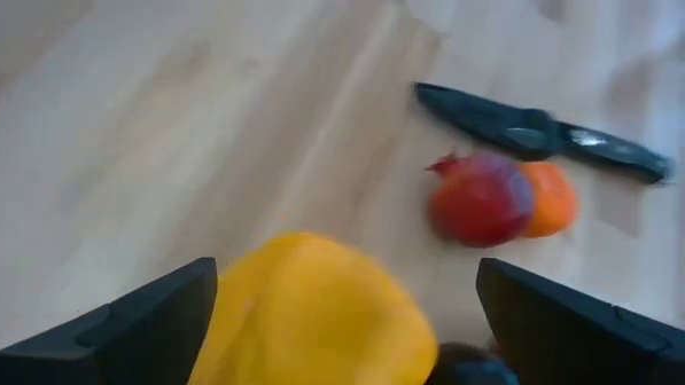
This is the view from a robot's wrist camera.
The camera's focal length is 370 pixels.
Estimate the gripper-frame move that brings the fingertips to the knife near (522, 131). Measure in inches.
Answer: Head 4.4 inches to the right, 0.9 inches up and 5.2 inches forward.
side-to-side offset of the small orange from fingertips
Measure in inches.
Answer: Just about 4.5 inches to the right.
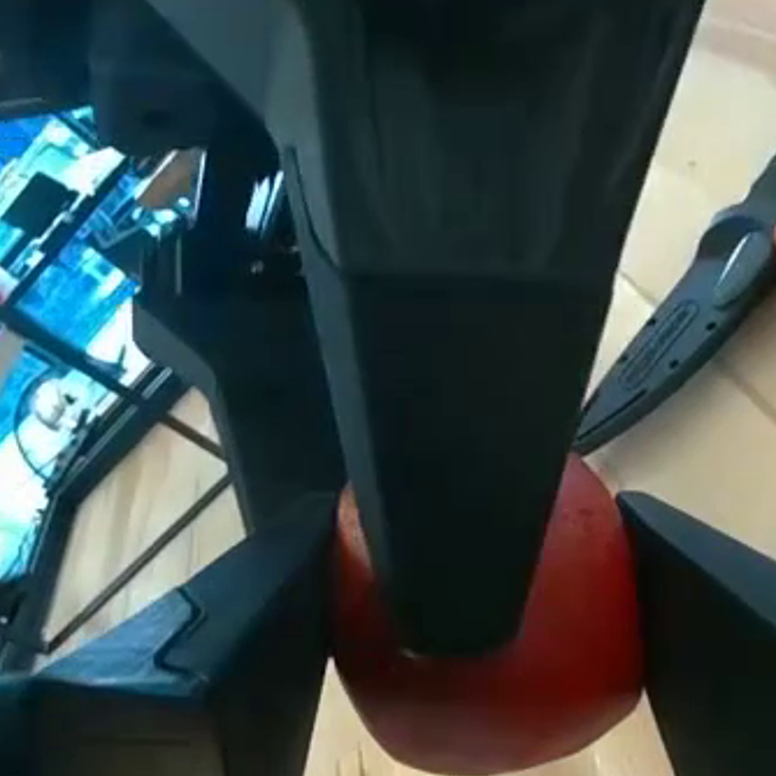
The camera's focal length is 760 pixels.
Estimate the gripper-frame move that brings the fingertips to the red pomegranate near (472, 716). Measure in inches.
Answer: Head 0.2 inches to the left, 0.3 inches down and 1.1 inches back.
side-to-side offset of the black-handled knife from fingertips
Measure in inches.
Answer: Just about 3.3 inches to the right.
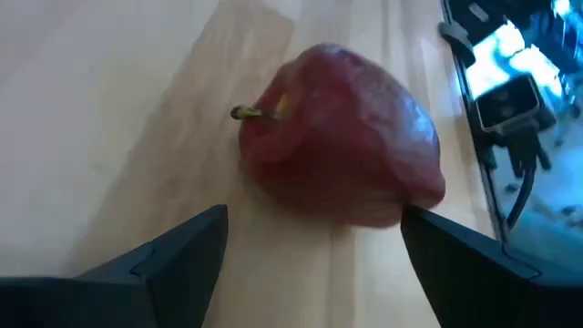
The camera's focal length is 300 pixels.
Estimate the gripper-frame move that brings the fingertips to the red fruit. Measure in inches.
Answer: Head 0.2 inches to the right, 1.2 inches up and 0.2 inches back.
